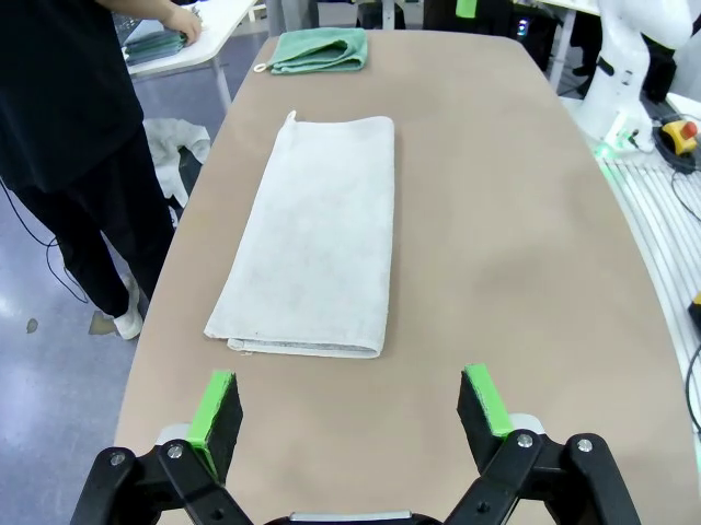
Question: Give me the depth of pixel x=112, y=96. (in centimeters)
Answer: ~57.7 centimetres

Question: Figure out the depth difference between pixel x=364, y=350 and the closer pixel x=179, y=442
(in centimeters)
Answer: ~27.7 centimetres

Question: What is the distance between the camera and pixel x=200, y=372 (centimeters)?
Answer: ~36.2 centimetres

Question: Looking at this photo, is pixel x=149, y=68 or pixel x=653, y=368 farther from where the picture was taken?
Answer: pixel x=149, y=68

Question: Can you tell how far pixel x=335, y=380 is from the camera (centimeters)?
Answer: ~35.3 centimetres

